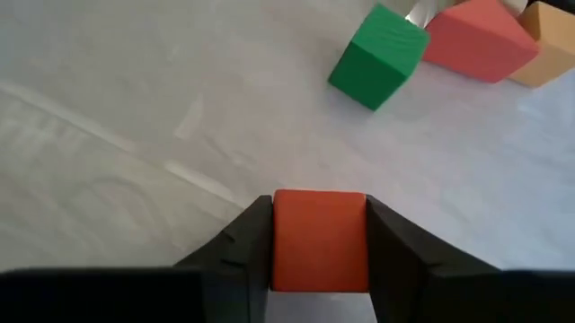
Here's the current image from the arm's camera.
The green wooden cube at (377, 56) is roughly 30 millimeters across.
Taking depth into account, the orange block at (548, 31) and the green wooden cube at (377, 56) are 105 millimeters apart.
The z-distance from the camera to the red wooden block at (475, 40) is 149 millimeters.
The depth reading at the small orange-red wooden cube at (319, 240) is 88 millimeters.
